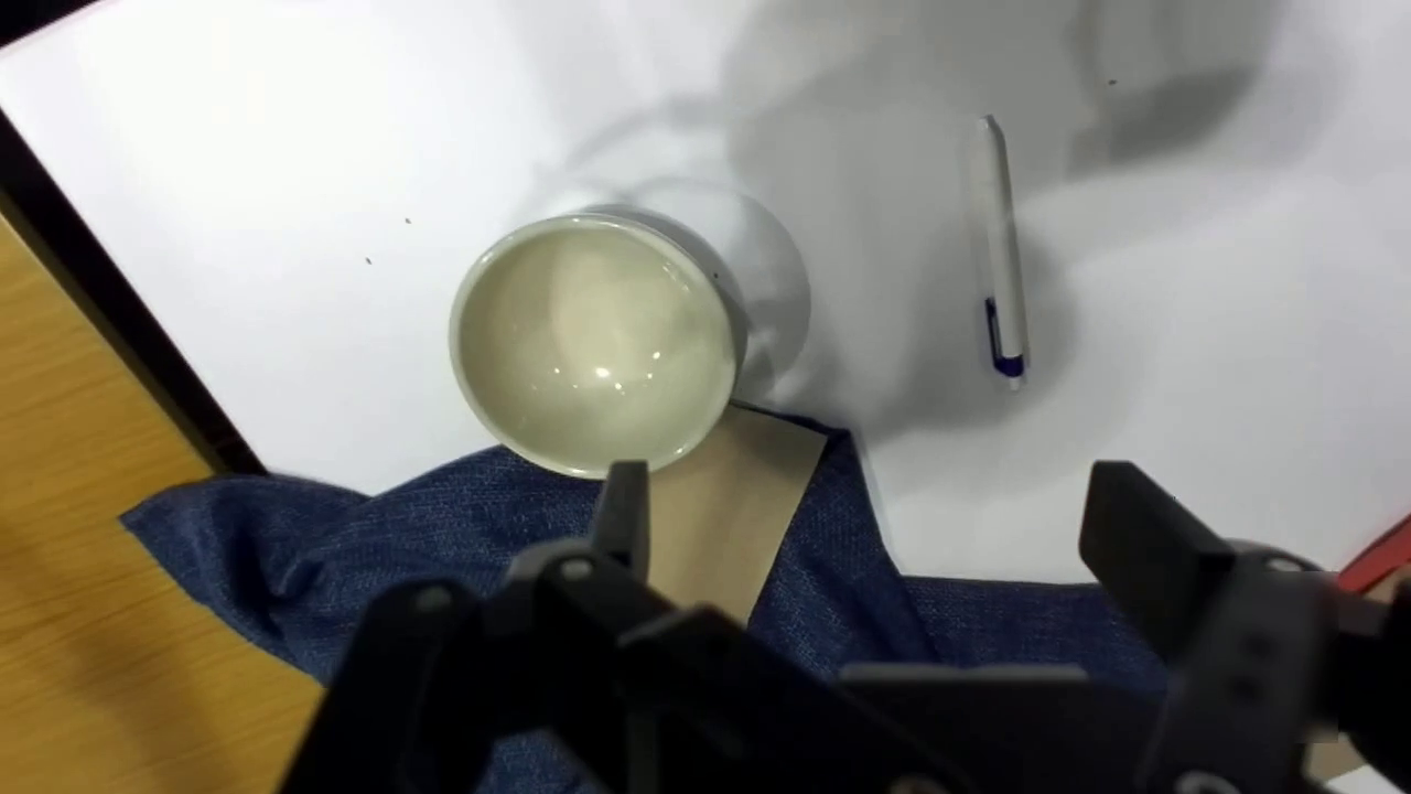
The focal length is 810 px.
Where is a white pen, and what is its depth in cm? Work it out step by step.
Position in the image: (1001, 254)
Edges: (985, 116), (1013, 388)
Apparent span = √((1013 − 985)² + (388 − 116)²) = 273 px
Real span ≈ 14.1 cm
Depth = focal length × real span ÷ apparent span = 810 × 14.1 ÷ 273 = 41.8 cm
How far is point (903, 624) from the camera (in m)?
0.493
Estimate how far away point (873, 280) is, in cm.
41.0
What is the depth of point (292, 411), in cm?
45.0
